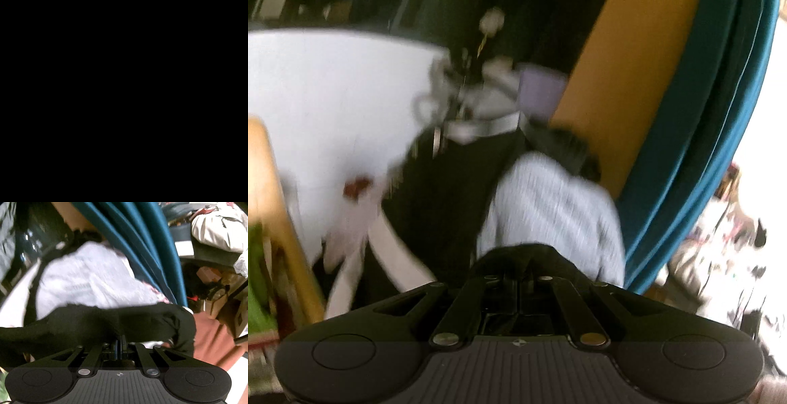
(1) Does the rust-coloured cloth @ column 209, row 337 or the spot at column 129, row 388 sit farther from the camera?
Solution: rust-coloured cloth @ column 209, row 337
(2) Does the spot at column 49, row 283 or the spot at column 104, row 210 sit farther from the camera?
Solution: spot at column 49, row 283
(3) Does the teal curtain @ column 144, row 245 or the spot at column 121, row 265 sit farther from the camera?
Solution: spot at column 121, row 265
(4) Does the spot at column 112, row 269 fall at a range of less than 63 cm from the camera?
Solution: Yes
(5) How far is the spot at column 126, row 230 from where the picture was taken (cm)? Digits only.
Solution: 22.0
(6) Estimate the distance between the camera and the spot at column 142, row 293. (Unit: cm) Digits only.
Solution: 27.4
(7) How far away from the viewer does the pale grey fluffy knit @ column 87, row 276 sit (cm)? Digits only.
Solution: 26.7
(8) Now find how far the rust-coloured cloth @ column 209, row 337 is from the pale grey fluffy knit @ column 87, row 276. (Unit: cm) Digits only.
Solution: 38.4
